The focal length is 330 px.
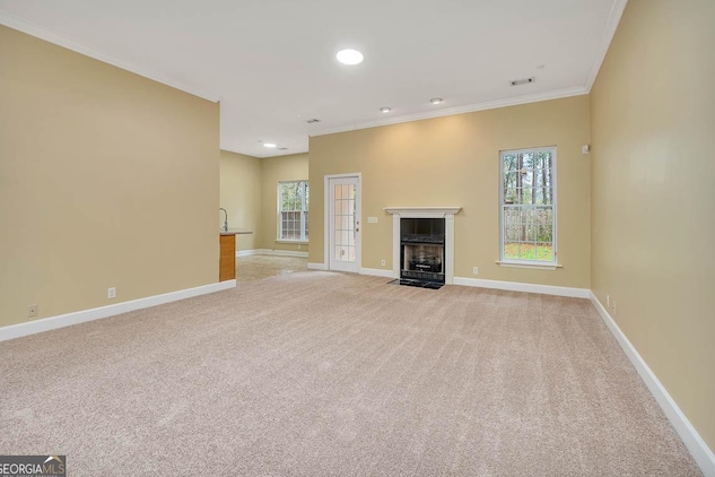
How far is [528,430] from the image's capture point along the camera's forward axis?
5.76 feet

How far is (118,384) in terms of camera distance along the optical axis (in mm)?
2210

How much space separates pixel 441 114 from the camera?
5735 millimetres

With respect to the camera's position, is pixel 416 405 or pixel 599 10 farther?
pixel 599 10

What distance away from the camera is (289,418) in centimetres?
184

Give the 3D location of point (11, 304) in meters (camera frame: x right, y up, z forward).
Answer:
(-3.25, -0.62, 3.08)

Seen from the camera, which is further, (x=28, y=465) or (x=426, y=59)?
(x=426, y=59)

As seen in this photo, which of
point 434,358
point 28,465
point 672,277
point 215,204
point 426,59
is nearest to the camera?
point 28,465

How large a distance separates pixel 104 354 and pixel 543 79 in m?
5.85

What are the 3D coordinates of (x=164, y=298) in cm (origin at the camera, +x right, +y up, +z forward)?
(-258, -81, 439)

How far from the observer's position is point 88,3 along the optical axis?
9.44ft

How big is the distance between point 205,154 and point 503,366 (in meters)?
4.76

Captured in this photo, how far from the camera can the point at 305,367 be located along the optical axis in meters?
2.47

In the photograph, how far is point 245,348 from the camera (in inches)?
112

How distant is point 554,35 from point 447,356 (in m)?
3.41

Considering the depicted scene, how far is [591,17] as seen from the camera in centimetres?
312

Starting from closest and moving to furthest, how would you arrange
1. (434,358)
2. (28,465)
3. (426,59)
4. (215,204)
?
(28,465)
(434,358)
(426,59)
(215,204)

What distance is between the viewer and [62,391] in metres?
2.11

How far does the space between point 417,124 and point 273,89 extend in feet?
8.51

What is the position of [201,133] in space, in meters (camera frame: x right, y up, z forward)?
(-2.32, 1.56, 4.89)

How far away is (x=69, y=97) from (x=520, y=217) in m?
6.02

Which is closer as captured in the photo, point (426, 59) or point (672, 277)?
point (672, 277)

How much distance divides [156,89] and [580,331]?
5.72 metres
